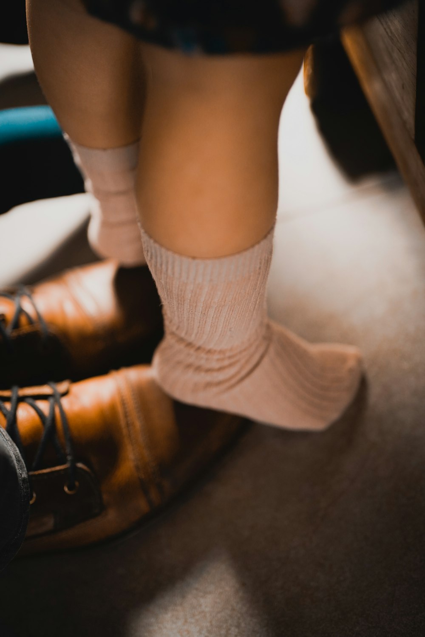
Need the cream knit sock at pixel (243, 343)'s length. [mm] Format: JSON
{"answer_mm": 155}
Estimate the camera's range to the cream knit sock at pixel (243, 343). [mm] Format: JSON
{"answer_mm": 390}
